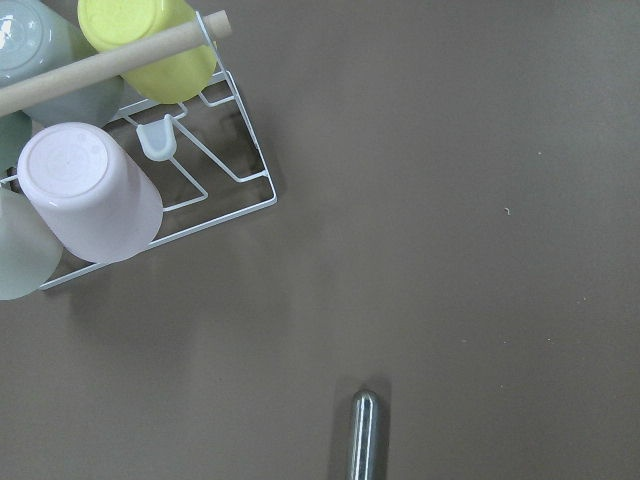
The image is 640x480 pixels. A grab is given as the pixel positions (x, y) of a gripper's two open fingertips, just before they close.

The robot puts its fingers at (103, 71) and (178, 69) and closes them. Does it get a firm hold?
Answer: No

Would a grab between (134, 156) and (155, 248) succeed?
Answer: No

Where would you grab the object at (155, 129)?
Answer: [[146, 169], [201, 134]]

